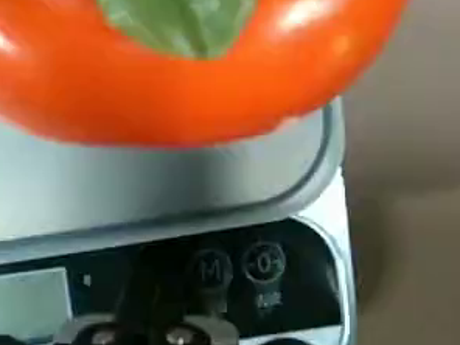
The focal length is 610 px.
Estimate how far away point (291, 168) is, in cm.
14.6
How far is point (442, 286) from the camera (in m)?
0.187
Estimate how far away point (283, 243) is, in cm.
16.3
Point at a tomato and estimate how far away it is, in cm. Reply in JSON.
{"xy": [31, 50], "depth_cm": 7.8}
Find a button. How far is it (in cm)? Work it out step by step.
Position in the image: (263, 263)
Endpoints: (243, 262), (285, 262)
Size in the image = 285 - 243 = 42 px
Actual size ~ 1.1 cm
Depth = focal length * actual size / size in the image = 610 * 1.1 / 42 = 16.0 cm
